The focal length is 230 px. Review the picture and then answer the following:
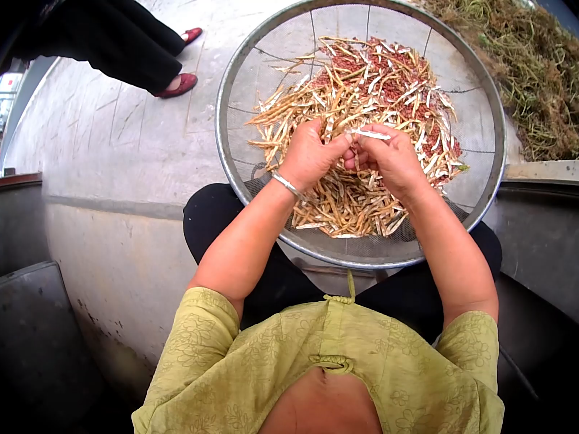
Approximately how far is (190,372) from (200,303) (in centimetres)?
10.4

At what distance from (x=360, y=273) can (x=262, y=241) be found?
546 mm

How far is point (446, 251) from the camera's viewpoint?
0.759 feet

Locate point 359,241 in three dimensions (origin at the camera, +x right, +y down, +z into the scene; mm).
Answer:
(121, 43, 376)

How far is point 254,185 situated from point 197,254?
0.487 ft

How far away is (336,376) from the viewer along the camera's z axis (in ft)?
0.651

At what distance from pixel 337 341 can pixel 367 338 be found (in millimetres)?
35

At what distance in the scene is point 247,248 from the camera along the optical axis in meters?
0.283

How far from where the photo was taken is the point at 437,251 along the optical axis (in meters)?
0.244

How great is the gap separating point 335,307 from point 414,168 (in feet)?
0.666

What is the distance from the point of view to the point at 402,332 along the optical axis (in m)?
0.228

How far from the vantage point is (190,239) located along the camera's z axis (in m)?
0.337

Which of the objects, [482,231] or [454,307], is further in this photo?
[482,231]

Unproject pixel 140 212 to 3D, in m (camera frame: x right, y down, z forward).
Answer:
(-0.732, -0.023, 0.921)

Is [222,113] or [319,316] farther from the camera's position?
[222,113]

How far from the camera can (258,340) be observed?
0.197 meters

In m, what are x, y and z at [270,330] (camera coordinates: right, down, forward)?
(-0.022, 0.118, 0.213)

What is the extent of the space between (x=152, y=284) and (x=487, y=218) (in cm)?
162.3

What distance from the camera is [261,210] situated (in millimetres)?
271

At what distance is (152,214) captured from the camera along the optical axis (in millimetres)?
901
